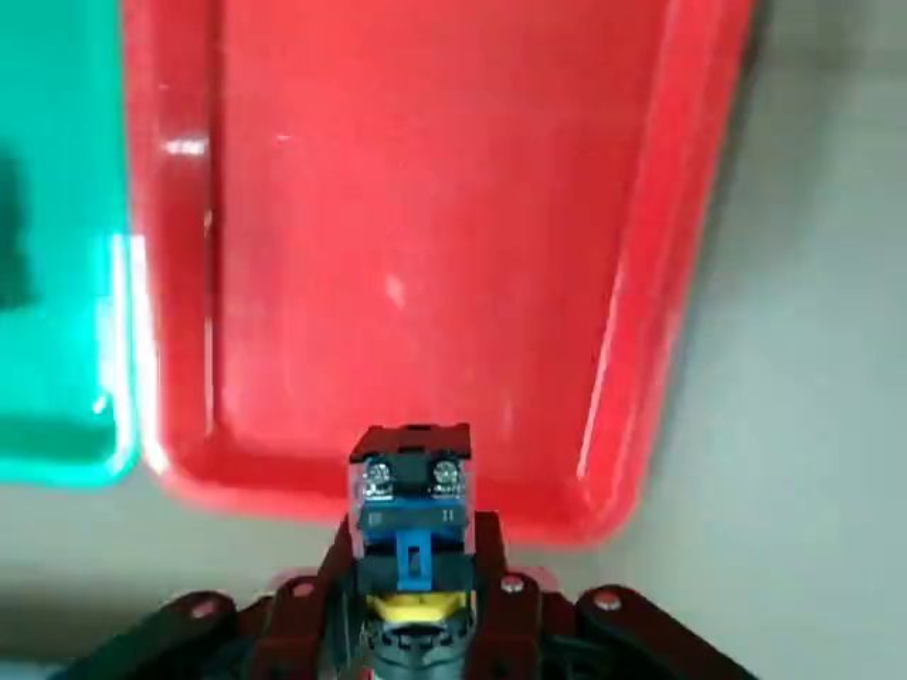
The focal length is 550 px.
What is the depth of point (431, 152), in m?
0.270
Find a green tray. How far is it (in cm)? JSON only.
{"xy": [67, 404], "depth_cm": 31.0}
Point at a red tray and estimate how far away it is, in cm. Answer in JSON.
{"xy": [417, 208], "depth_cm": 27.7}
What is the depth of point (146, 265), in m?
0.261
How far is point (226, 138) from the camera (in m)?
0.270
